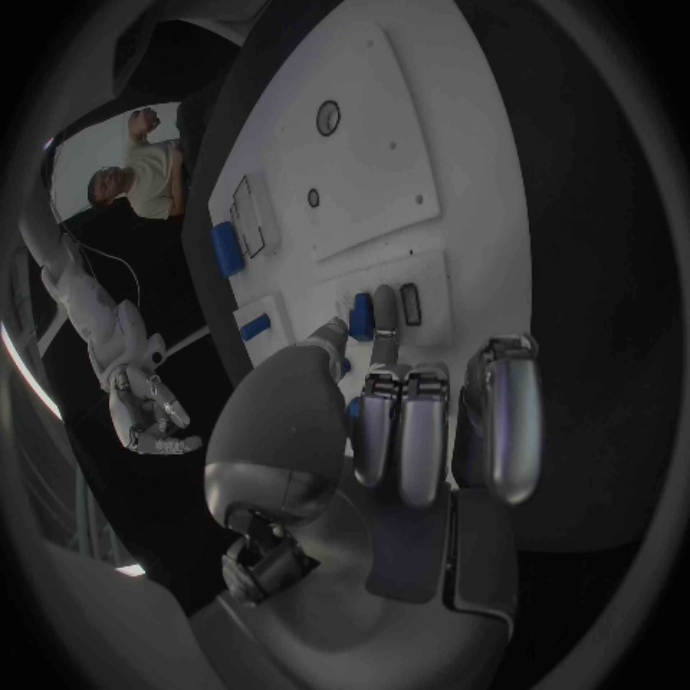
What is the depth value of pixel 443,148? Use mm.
Close to 83 millimeters.

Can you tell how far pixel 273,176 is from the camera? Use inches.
6.4 inches from the camera.

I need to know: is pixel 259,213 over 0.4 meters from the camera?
No.

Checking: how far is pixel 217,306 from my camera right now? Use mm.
406 millimeters or so.

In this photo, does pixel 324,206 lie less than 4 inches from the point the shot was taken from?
No.

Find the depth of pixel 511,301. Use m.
0.093 meters or so.

